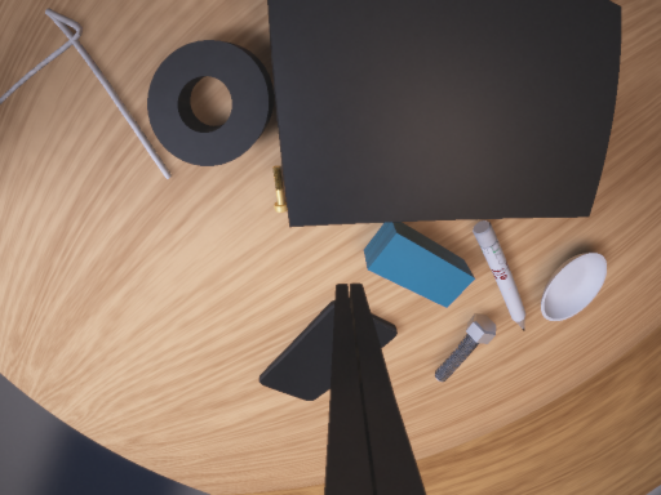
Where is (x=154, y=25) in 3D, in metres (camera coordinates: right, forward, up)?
(-0.104, 0.136, 0.132)

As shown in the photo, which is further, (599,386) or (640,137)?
(599,386)

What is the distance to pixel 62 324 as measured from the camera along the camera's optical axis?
0.275 m

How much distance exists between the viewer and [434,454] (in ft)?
1.533

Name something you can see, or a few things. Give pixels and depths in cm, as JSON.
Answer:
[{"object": "block", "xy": [417, 263], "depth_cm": 20.3}, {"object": "bolt", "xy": [279, 191], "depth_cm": 19.2}, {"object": "bowl", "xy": [573, 286], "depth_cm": 24.9}, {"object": "phone", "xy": [313, 357], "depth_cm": 27.8}, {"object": "box", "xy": [443, 107], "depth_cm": 12.7}, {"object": "marker", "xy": [500, 270], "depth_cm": 22.0}]

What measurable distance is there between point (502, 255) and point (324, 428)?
31.9cm

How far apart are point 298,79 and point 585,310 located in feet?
1.206

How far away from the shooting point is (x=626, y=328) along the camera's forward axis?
30.8cm

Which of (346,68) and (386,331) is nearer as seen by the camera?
(346,68)

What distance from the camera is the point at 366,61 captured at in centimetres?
11.7

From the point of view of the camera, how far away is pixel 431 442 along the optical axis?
431 mm

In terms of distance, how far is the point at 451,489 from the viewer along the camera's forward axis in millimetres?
398

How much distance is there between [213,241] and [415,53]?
177 millimetres

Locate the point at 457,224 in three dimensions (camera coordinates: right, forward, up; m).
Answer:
(0.091, 0.215, 0.016)

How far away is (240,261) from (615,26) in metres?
0.290

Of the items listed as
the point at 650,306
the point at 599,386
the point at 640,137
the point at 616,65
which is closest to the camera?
the point at 616,65

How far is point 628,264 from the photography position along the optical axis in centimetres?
24.3

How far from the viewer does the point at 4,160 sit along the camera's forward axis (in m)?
0.168
